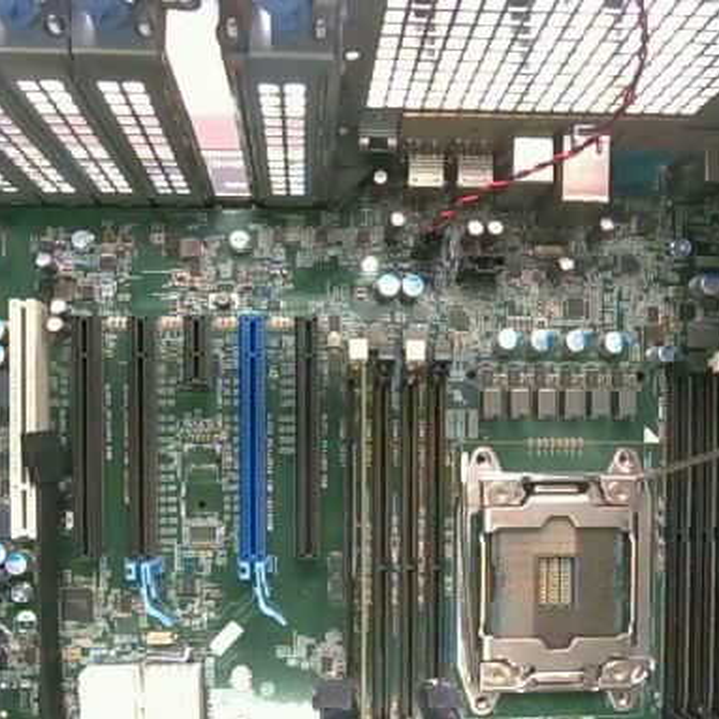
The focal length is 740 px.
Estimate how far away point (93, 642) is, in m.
0.281
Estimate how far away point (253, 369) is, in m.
0.274
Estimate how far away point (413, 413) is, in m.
0.282
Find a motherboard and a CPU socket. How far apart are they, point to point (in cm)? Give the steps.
Motherboard: at (315, 544), depth ≈ 27.8 cm
CPU socket: at (554, 546), depth ≈ 28.5 cm
Gap across the image ≈ 9.2 cm
Depth gap = 28.5 − 27.8 = 0.7 cm
Distance = √(gap across the image² + depth gap²) = √(9.2² + 0.7²) = 9.2 cm
